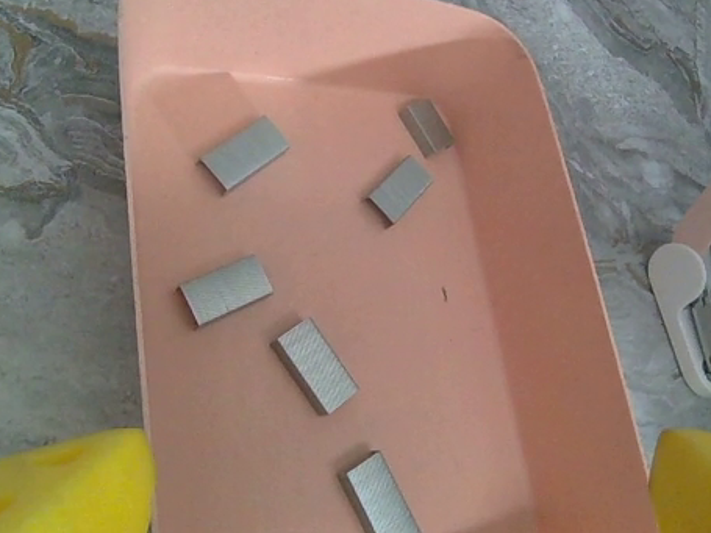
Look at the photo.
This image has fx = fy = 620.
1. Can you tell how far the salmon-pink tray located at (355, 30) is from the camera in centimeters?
Roughly 19 cm.
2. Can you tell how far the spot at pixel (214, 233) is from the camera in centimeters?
Roughly 18 cm.
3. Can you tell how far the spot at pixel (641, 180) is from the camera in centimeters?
Roughly 28 cm.
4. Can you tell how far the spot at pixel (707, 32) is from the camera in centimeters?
Roughly 35 cm.
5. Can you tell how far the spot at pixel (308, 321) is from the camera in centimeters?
Roughly 18 cm.
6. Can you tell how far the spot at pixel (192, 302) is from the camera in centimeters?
Roughly 17 cm.
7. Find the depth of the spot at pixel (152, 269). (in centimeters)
Roughly 17 cm from the viewpoint.
